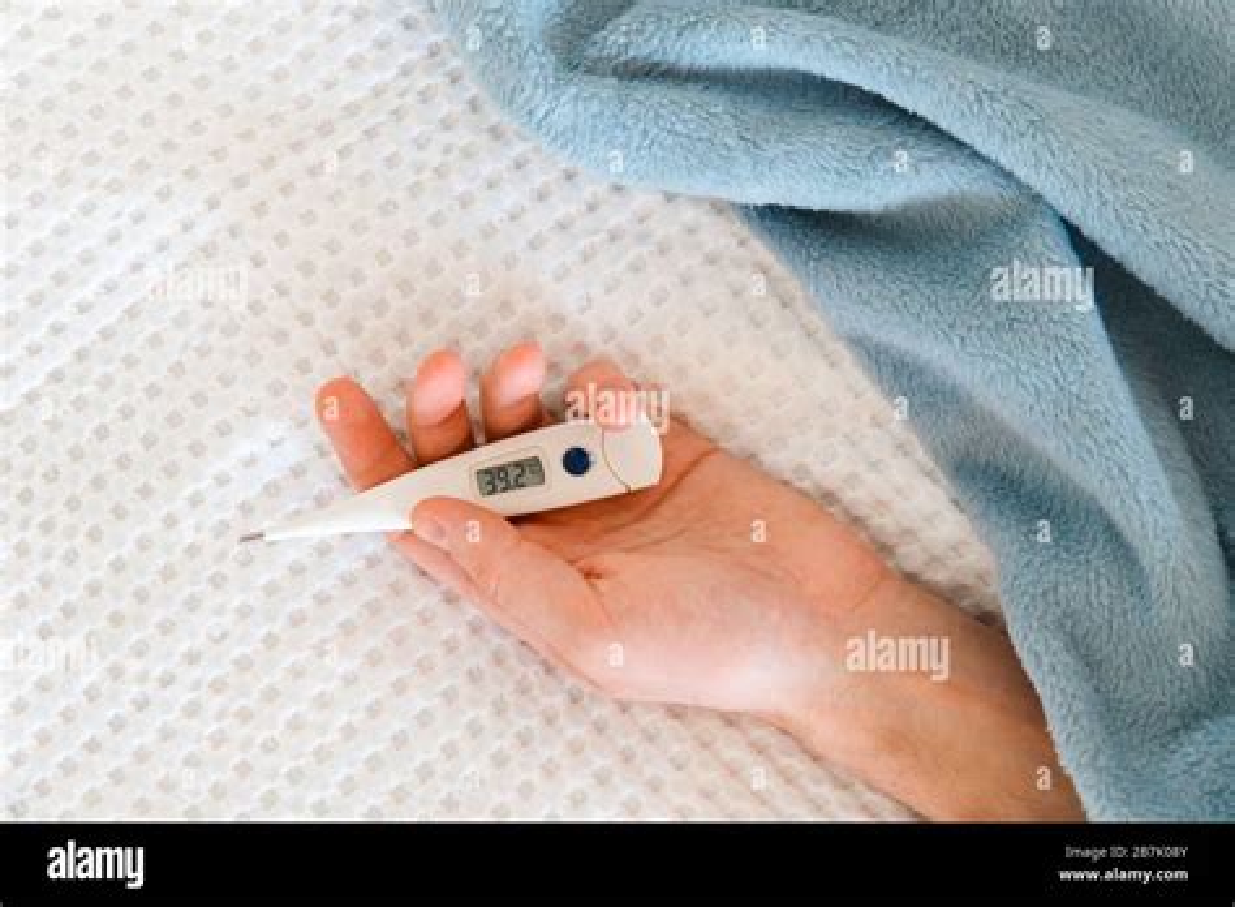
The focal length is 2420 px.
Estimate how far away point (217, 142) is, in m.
0.732
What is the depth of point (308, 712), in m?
0.704
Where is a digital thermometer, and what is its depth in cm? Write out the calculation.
Pixel: (498, 478)
Edges: (243, 540), (655, 446)
Size in pixels = √((655 − 243)² + (540 − 446)²) = 423 px
Physical size ≈ 12.3 cm
Distance from the camera = focal length × physical size / size in pixels = 2420 × 12.3 / 423 = 70.4 cm
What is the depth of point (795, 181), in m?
0.695
